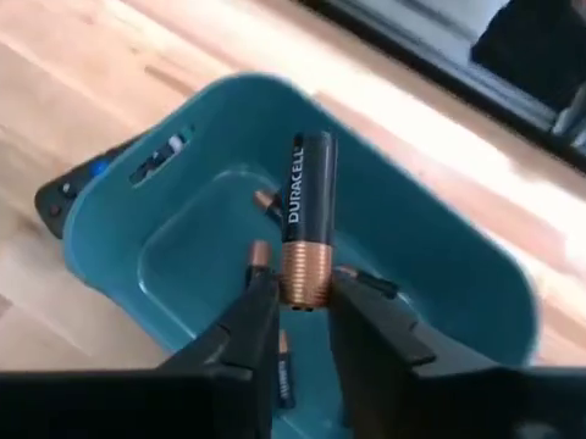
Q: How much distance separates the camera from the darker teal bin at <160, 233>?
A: about 0.252 m
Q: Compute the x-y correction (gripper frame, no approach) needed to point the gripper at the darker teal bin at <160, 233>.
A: 0.081 m left, then 0.040 m down
